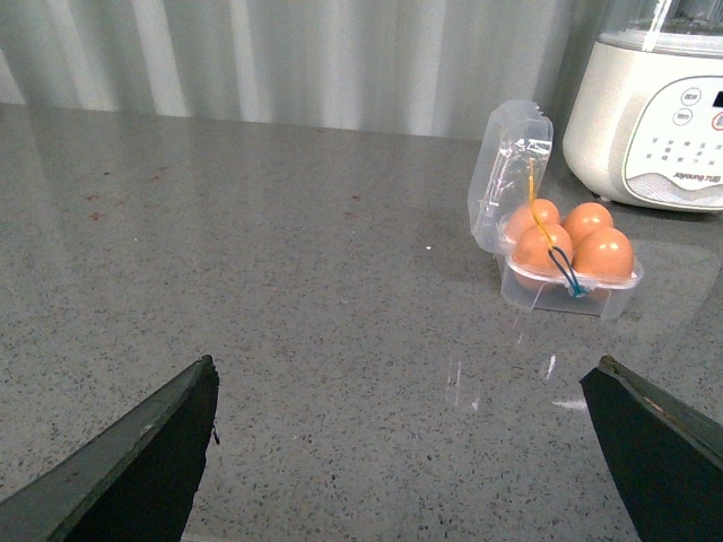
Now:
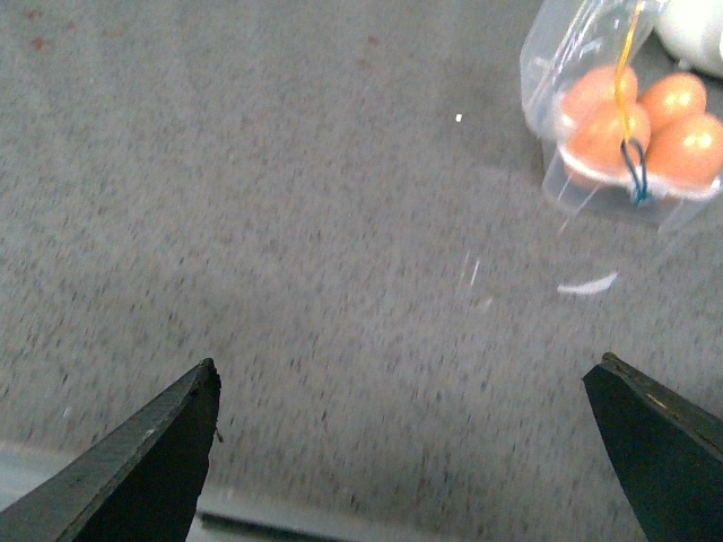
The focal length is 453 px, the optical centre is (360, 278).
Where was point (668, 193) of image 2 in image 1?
[596, 287]
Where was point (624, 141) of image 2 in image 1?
[549, 250]
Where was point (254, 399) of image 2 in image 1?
[273, 467]
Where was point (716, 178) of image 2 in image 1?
[633, 273]
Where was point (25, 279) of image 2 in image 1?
[83, 386]
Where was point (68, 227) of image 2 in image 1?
[117, 345]
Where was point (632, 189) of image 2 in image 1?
[568, 286]
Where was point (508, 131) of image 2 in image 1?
[470, 255]
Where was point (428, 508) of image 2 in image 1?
out of view
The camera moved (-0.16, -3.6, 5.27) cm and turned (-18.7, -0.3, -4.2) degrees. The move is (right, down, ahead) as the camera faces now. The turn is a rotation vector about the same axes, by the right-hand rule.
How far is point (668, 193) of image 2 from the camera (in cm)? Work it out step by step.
Same point in image 1: (596, 287)
Lens distortion: small
Corrected for the turn = (596, 287) rotated by (18.7, 0.3, 4.2) degrees = (613, 153)
Shift in x = 613 - 668 = -55 px
Pixels from centre = 613 - 360 = 253 px
Depth = (focal length * move right - pixels from centre * move ahead) / shift = (453 * (-0.16) - 253 * 5.27) / (-55) = (-72.48 - 1333.31) / (-55) = -1405.79 / (-55) = 25.6 cm
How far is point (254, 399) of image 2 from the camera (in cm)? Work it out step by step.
Same point in image 1: (273, 467)
Lens distortion: small
Corrected for the turn = (273, 467) rotated by (18.7, 0.3, 4.2) degrees = (274, 303)
Shift in y = 303 - 399 = -96 px
Pixels from centre = 303 - 278 = 25 px
Depth = (focal length * move down - pixels from centre * move ahead) / shift = (453 * (-3.6) - 25 * 5.27) / (-96) = (-1630.8 - 131.75) / (-96) = -1762.55 / (-96) = 18.4 cm
